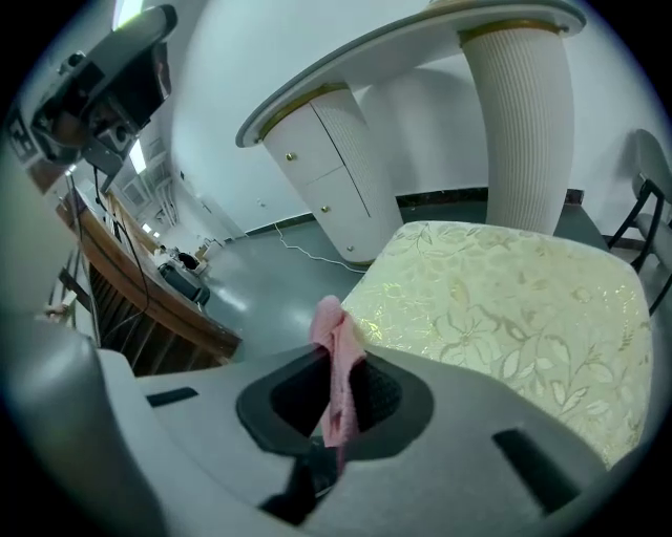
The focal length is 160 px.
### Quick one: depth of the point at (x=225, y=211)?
2.38 meters

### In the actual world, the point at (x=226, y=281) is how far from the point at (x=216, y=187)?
1.44 meters

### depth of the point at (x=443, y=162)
0.65 meters

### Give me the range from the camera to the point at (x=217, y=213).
2.63 meters

